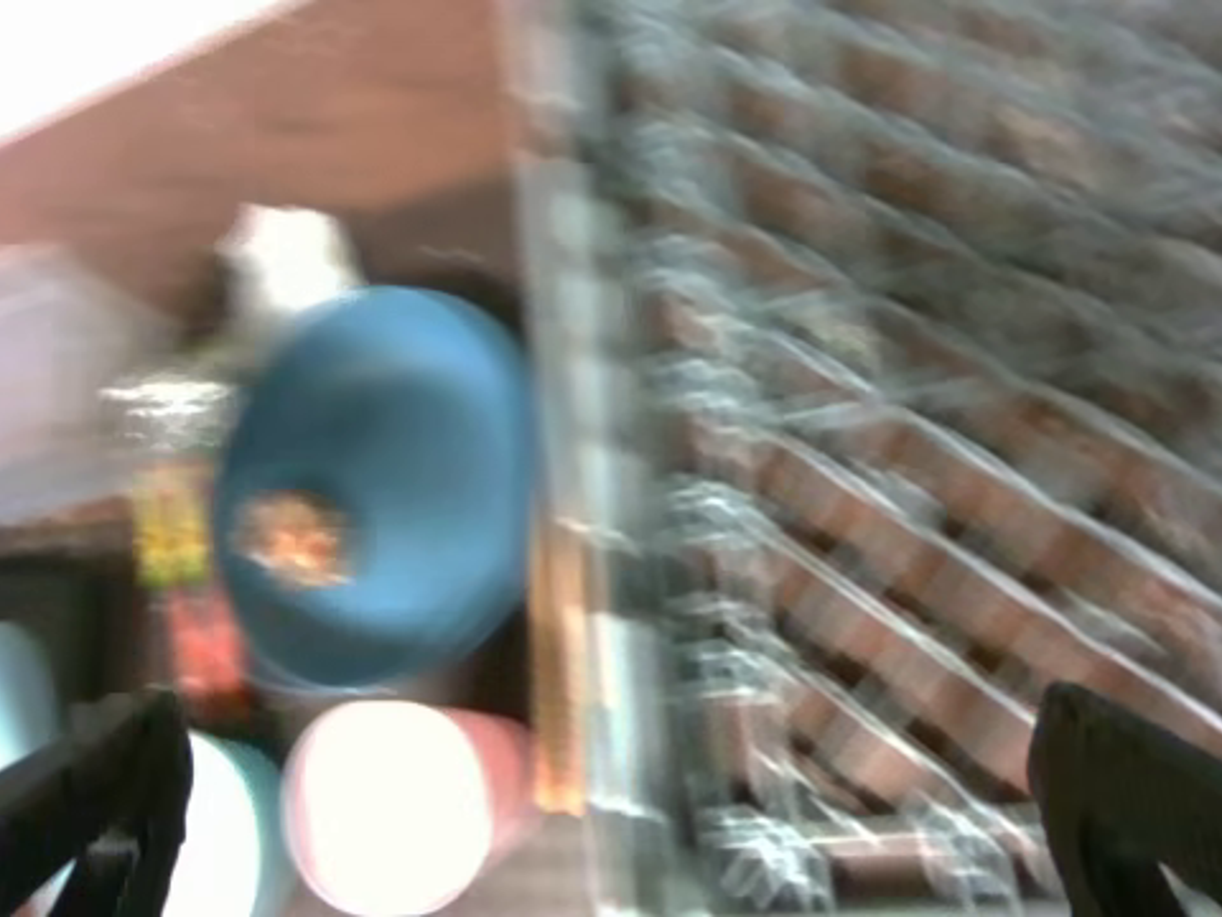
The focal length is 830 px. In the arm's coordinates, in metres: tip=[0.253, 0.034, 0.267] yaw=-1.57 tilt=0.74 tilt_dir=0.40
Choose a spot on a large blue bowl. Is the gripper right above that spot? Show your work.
Large blue bowl: pixel (385, 429)
Where the gripper would land: (833, 690)
Gap right in the picture ≈ -0.234 m
Gap up in the picture ≈ 0.134 m
Picture right, in the arm's axes = (cos(yaw), sin(yaw)) = (cos(-1.57), sin(-1.57)) = (0.001, -1.000)
Picture up, in the arm's axes = (-sin(yaw), cos(yaw)) = (1.000, 0.001)
Move = gap right * picture right + gap up * picture up = -0.234 * (0.001, -1.000) + 0.134 * (1.000, 0.001) = (0.134, 0.234) m
Target = tip + move = (0.253, 0.034) + (0.134, 0.234) = (0.387, 0.268) m
Length of the move = sqrt(0.134^2 + 0.234^2) = 0.270 m
Lined up (within 0.02 m)? 0.270 >= 0.02, so no
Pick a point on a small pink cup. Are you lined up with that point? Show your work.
Small pink cup: pixel (408, 811)
Where the gripper would land: (833, 690)
Gap right in the picture ≈ -0.154 m
Gap up in the picture ≈ -0.046 m
Picture right, in the arm's axes = (cos(yaw), sin(yaw)) = (cos(-1.57), sin(-1.57)) = (0.001, -1.000)
Picture up, in the arm's axes = (-sin(yaw), cos(yaw)) = (1.000, 0.001)
Move = gap right * picture right + gap up * picture up = -0.154 * (0.001, -1.000) + (-0.046) * (1.000, 0.001) = (-0.046, 0.154) m
Target = tip + move = (0.253, 0.034) + (-0.046, 0.154) = (0.207, 0.188) m
Length of the move = sqrt((-0.046)^2 + 0.154^2) = 0.161 m
Lined up (within 0.02 m)? 0.161 >= 0.02, so no
